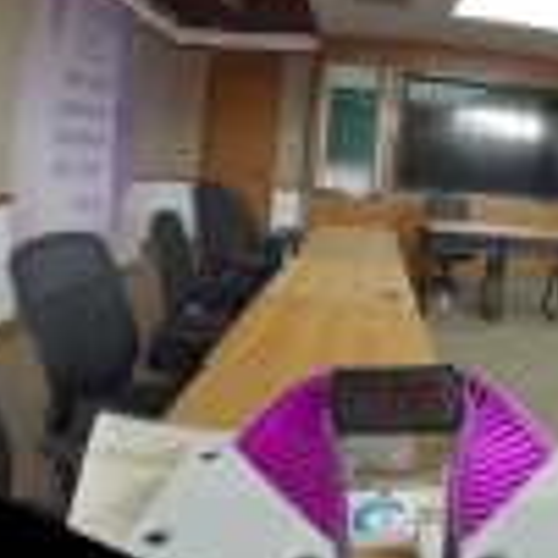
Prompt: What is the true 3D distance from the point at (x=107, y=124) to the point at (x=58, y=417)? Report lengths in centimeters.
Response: I'd say 327.7 centimeters.

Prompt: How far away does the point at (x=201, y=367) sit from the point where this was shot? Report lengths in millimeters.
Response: About 1562 millimeters from the camera.

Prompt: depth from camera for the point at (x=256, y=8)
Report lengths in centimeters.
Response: 418.7 centimeters or so.

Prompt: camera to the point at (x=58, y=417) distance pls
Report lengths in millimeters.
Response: Roughly 1115 millimeters.

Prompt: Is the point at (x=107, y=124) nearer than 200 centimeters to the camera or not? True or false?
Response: false

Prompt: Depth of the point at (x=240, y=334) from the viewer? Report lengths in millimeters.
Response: 1171 millimeters.

